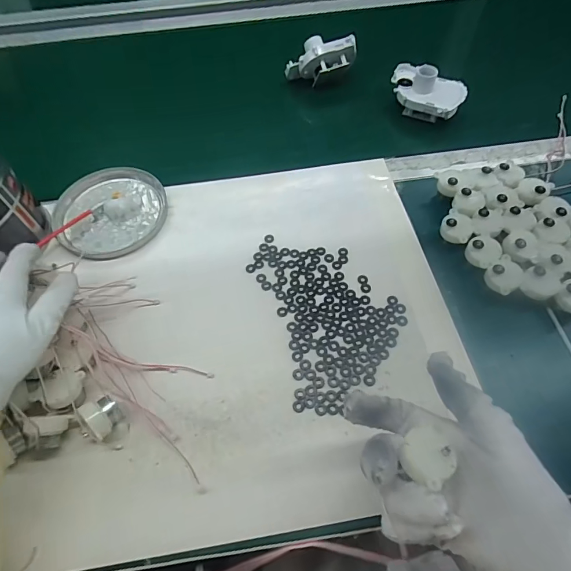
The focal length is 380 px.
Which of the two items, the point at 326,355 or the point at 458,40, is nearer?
the point at 326,355

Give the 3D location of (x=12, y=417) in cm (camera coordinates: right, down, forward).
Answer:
(-22.5, 10.9, 31.3)

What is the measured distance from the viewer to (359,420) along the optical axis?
25.2 centimetres

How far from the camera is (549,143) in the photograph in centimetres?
48.1

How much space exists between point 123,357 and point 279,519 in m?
0.193

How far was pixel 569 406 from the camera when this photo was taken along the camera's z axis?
1.092 feet

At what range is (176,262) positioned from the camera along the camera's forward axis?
0.419m

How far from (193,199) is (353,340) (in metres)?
0.251

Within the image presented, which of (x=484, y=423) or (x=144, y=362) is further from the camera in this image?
(x=144, y=362)

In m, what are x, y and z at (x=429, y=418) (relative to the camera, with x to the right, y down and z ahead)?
(0.098, 0.091, 0.258)

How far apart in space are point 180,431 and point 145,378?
0.192ft

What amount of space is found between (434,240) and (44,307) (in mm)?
383

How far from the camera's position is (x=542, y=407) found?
0.333m

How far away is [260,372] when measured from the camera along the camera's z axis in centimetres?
35.3

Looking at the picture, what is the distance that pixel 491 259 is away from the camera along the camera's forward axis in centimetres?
37.4

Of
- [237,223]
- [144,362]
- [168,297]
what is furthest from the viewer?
[237,223]

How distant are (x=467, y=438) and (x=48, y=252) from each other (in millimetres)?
443

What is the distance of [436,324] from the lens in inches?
14.56

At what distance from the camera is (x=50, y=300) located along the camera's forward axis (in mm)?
325

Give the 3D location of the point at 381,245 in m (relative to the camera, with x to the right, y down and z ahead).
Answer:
(0.106, -0.044, 0.421)

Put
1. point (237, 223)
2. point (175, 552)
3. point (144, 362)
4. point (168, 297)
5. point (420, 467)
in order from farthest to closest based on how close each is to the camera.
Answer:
point (237, 223), point (168, 297), point (144, 362), point (175, 552), point (420, 467)

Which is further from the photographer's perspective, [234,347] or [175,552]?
[234,347]

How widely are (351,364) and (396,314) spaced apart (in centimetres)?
7.0
